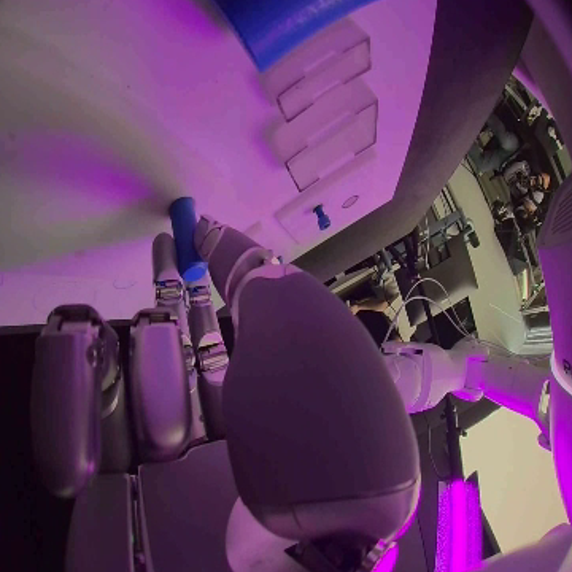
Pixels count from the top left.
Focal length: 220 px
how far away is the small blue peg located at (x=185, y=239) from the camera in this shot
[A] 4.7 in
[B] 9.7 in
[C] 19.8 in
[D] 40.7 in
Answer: A
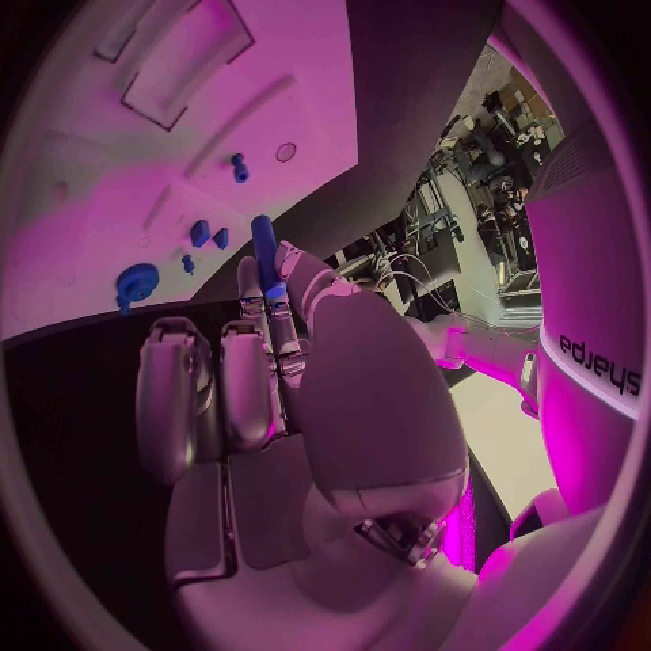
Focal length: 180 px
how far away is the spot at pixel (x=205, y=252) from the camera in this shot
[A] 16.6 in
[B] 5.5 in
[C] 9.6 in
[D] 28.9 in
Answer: C
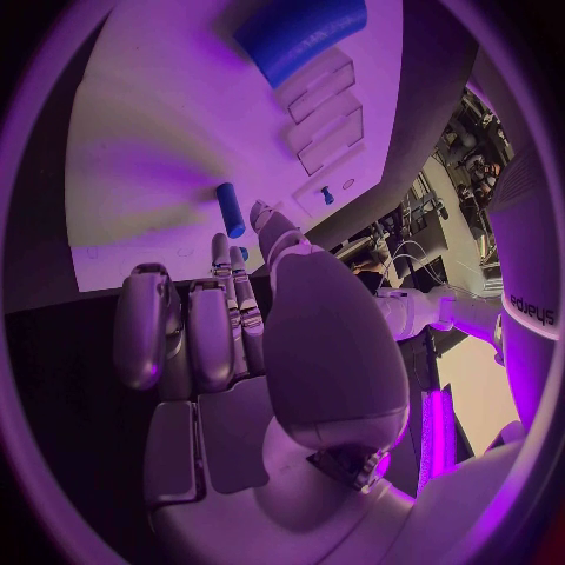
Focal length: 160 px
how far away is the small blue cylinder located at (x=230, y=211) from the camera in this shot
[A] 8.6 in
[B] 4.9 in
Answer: B
